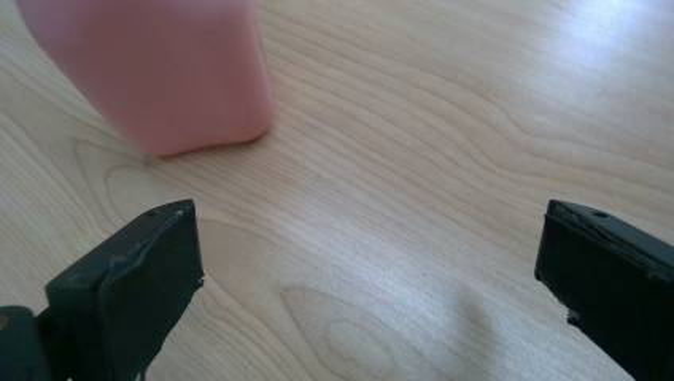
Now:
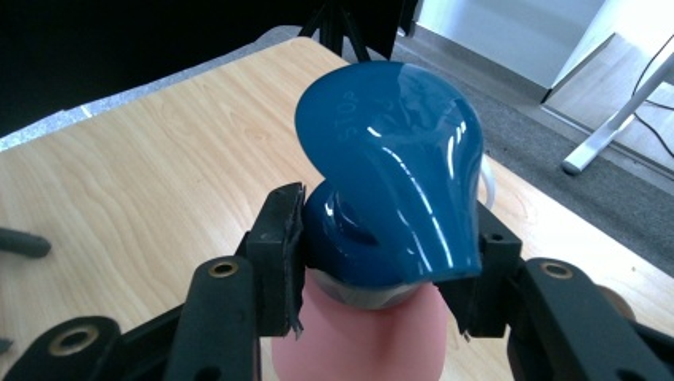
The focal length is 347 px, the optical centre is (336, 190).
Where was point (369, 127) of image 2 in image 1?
out of view
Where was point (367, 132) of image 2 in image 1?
out of view
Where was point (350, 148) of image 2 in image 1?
moved
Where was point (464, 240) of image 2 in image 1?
moved
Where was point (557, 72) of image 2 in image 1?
out of view
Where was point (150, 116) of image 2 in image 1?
out of view
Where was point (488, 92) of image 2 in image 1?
out of view
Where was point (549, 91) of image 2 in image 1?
out of view
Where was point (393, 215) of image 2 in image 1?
moved
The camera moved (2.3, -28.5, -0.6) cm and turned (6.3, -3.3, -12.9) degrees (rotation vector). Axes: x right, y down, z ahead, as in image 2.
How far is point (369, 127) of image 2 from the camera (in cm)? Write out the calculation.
In image 1: out of view, so can't triangulate
Depth ≈ 6.5 cm
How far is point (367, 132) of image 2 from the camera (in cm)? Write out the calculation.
In image 1: out of view, so can't triangulate
Depth ≈ 6.5 cm
